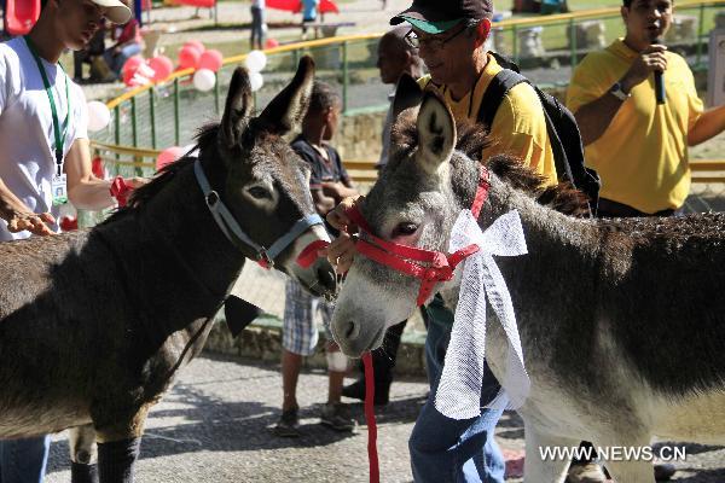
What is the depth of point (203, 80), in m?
13.137
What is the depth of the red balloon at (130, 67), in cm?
1488.7
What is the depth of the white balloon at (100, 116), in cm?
900.8
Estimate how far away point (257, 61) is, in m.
13.859
